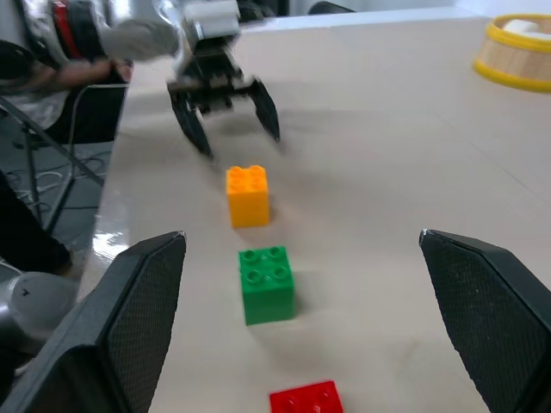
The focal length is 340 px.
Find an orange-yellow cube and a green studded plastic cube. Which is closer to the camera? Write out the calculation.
Orange-yellow cube: at (245, 182), depth: about 26.1 cm
Green studded plastic cube: at (264, 268), depth: about 20.1 cm
Comparison: 20.1 < 26.1
Answer: green studded plastic cube
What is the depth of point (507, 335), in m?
0.066
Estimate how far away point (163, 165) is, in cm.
34.2
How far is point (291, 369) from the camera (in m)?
0.188
